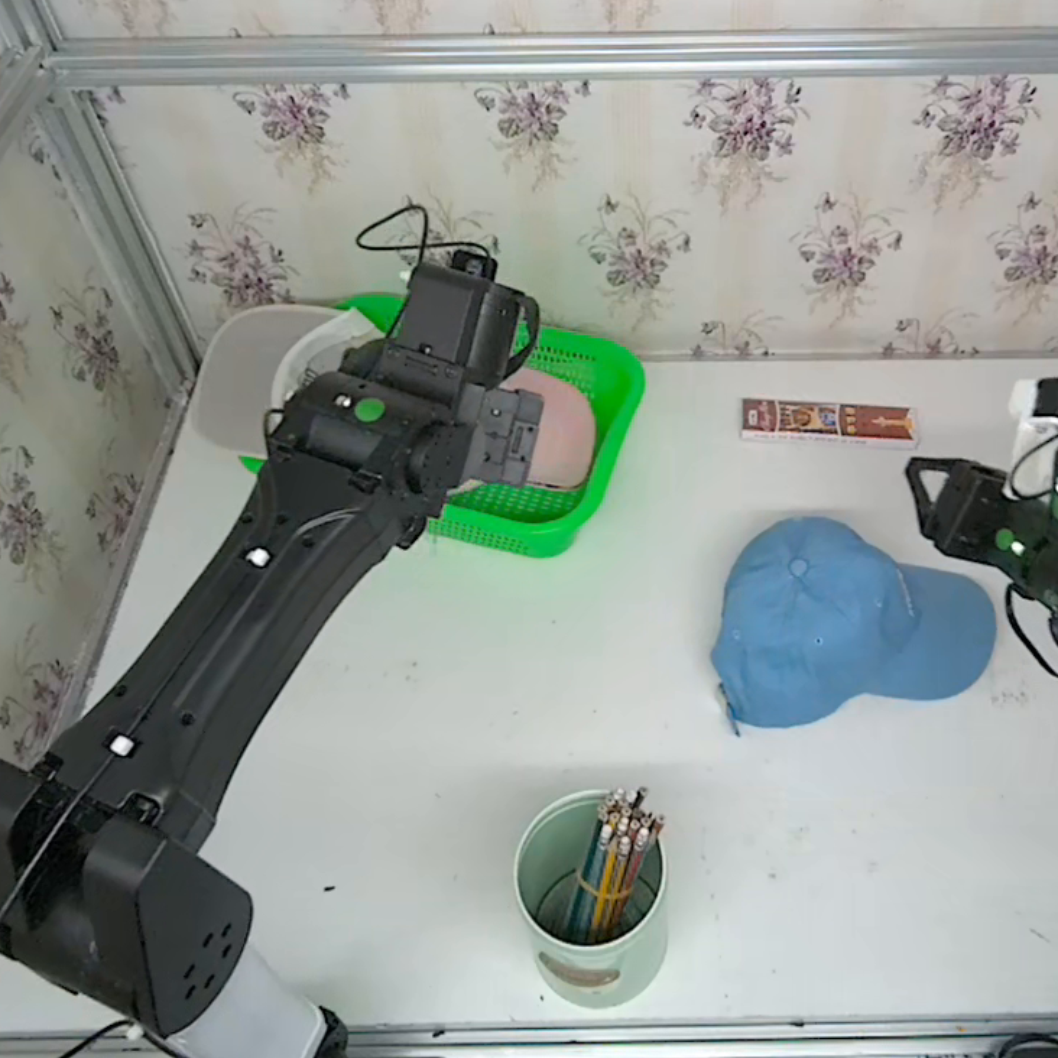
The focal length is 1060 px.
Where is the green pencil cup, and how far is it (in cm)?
(604, 974), 72.5 cm
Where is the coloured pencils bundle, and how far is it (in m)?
(629, 826), 0.699 m
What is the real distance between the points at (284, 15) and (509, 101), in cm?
21.6
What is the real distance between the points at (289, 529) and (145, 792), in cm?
12.7
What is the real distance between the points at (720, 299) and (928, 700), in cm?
50.0
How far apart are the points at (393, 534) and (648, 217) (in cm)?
67.8
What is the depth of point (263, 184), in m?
1.089
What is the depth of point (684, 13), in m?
0.970
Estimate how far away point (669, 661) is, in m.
0.977
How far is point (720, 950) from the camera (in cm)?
82.2
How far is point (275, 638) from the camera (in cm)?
47.6
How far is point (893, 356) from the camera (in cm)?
126.3
